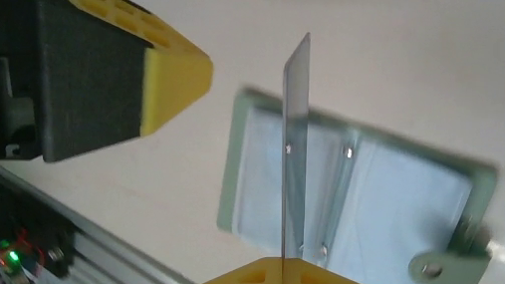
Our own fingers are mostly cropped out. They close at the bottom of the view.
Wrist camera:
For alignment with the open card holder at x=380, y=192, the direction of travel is right.
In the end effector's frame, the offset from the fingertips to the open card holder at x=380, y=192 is 5.8 cm right, 6.2 cm down and 12.6 cm forward.
